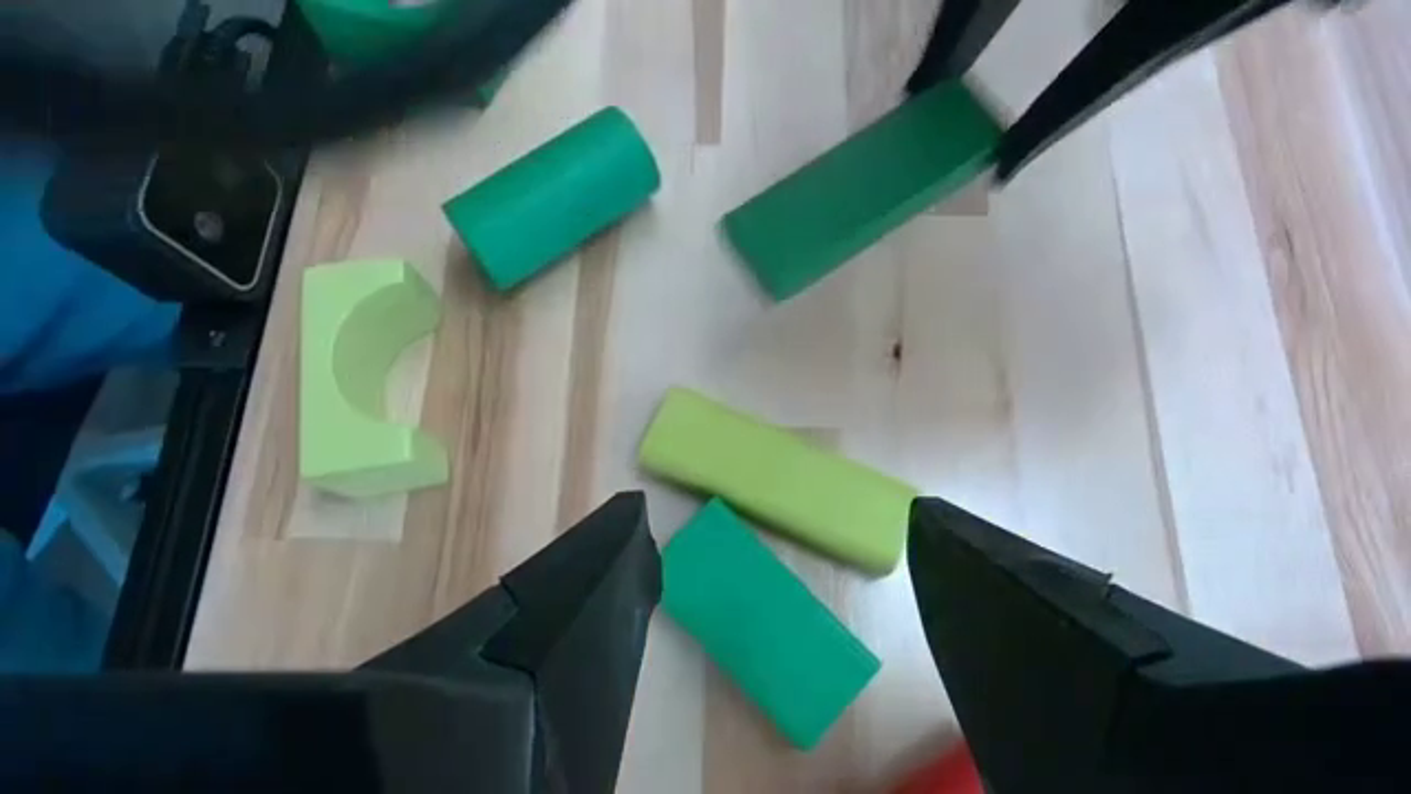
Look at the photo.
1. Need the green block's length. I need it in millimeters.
60mm
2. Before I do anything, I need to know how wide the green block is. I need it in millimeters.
30mm
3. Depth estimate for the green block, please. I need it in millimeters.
180mm
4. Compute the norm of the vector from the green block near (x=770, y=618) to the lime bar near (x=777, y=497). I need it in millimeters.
31mm
